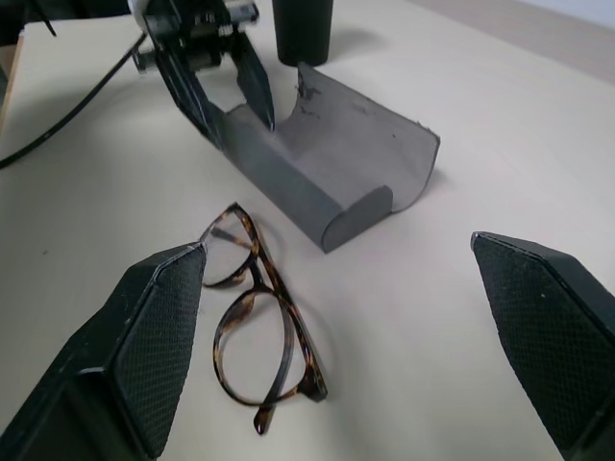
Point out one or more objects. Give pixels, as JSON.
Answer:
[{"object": "open grey case", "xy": [331, 167]}]

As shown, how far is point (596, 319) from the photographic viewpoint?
0.060 m

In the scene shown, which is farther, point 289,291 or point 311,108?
point 311,108

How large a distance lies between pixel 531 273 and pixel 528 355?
0.057 ft

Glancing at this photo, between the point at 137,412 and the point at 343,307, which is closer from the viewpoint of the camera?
the point at 137,412

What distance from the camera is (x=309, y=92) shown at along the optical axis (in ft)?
1.032

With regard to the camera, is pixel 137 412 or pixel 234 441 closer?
pixel 137 412

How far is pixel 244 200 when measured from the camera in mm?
260

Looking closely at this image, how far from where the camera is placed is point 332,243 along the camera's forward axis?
0.732 ft

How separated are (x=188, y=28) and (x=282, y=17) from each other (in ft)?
0.611

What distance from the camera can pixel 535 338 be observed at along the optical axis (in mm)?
74

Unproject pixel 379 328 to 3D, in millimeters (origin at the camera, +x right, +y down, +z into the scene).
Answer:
(38, 49, 186)

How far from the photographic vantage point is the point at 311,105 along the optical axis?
0.317m

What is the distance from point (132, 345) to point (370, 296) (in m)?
0.155

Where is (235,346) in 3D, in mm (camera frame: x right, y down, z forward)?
(-32, 56, 182)

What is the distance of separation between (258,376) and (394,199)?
14.8 cm

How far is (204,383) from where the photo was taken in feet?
0.549

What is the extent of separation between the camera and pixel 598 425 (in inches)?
2.37
